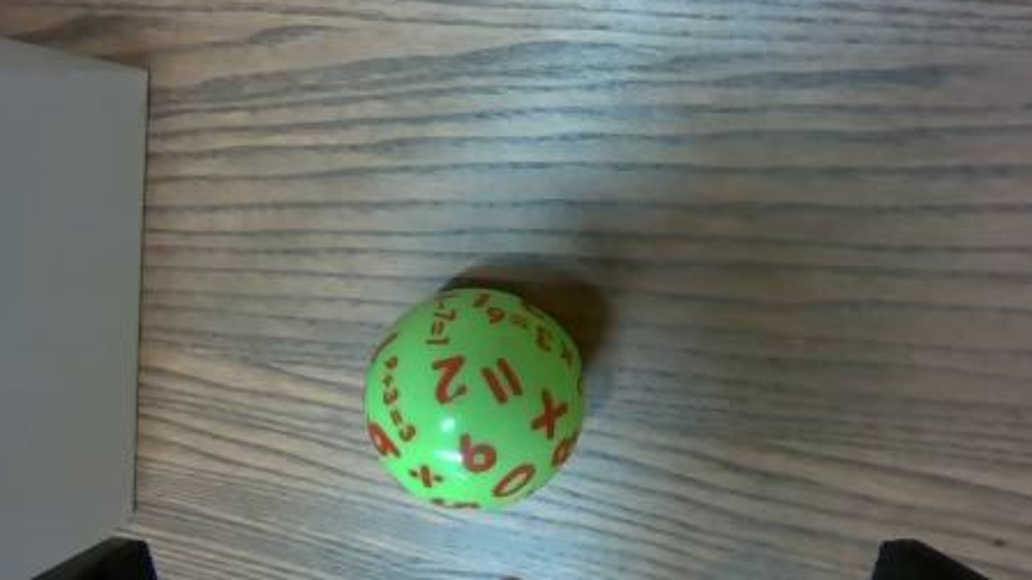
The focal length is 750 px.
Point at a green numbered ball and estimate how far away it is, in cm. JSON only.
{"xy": [474, 384], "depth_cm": 19.5}
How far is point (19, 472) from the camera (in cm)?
23.9
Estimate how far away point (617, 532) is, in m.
0.268
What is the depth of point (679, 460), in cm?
25.4
